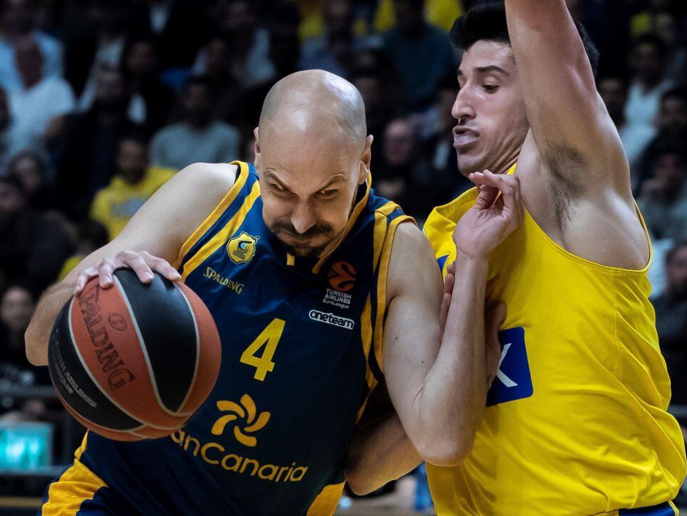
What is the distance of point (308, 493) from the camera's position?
3.50 meters

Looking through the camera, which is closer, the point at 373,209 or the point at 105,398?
the point at 105,398

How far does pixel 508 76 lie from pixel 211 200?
3.33 ft

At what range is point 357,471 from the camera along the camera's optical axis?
3.55 metres

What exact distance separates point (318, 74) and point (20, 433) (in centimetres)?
442

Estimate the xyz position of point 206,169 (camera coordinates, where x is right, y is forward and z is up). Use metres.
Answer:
(-0.44, 3.46, 0.28)

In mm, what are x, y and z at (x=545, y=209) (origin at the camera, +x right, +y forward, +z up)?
(567, 3025, 135)

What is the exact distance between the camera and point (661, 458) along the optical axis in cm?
304

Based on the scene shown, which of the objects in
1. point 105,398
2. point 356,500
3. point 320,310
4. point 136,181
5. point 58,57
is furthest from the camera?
point 58,57

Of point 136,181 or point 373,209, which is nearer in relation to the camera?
point 373,209

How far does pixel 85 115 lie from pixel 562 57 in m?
8.25

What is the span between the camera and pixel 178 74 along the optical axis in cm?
1103

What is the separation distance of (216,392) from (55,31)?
9.66m

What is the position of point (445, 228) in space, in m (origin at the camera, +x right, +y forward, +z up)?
(0.35, 3.67, 0.10)

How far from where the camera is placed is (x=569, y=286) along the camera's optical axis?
2975 mm

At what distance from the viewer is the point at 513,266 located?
10.3ft

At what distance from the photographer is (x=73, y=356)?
2835 millimetres

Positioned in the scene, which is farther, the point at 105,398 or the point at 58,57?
the point at 58,57

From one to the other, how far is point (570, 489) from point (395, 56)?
7.52m

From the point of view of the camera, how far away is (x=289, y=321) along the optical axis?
131 inches

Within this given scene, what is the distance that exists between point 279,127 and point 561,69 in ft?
2.69

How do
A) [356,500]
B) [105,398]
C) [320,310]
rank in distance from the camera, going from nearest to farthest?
[105,398] < [320,310] < [356,500]

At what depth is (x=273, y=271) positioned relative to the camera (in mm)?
3374
